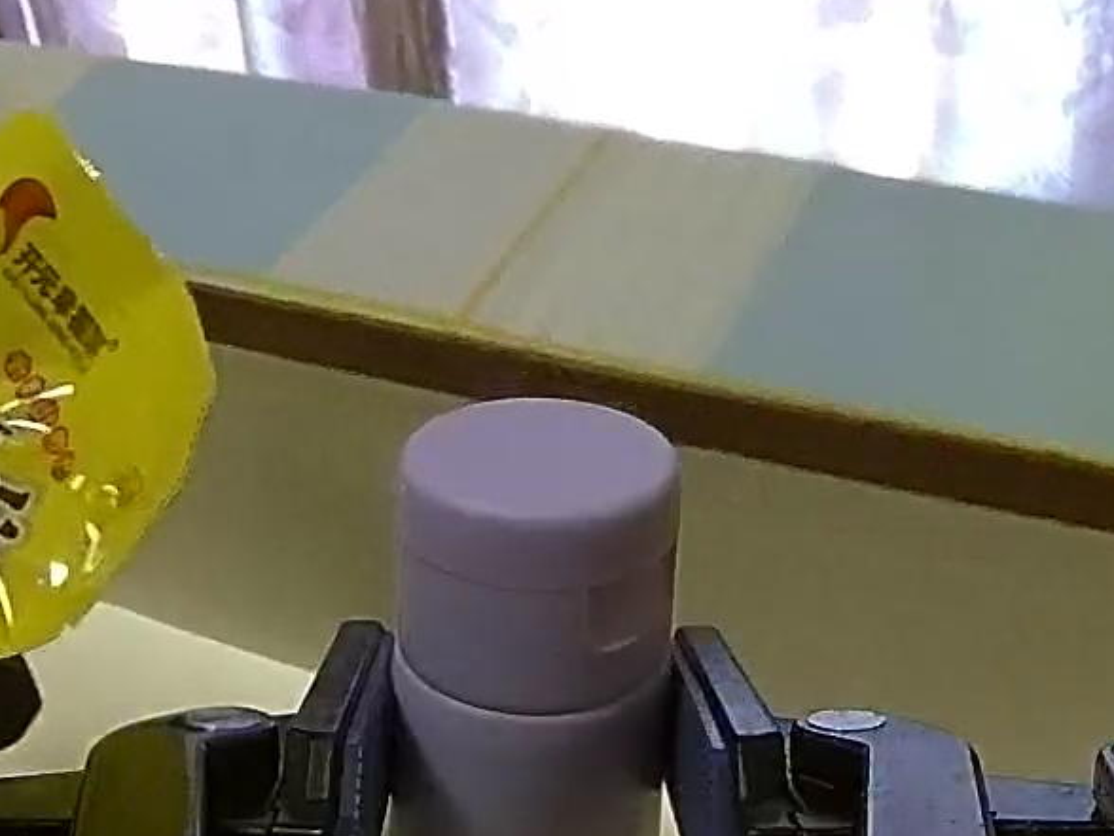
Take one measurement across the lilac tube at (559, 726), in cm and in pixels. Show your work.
Real span ≈ 2.3 cm
Opposite edges: (399, 722), (665, 729)
Span in the image = √((665 − 399)² + (729 − 722)²) = 266 px
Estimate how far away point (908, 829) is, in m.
0.081
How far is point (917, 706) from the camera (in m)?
0.242
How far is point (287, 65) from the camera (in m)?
1.536
